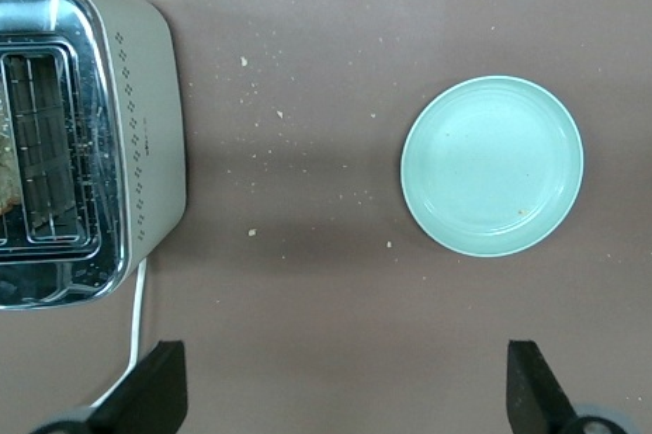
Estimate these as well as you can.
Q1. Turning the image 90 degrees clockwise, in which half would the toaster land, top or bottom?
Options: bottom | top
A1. top

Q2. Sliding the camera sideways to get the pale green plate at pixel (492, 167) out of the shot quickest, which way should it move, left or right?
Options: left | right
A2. left

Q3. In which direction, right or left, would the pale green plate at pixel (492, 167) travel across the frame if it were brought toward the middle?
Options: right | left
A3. left

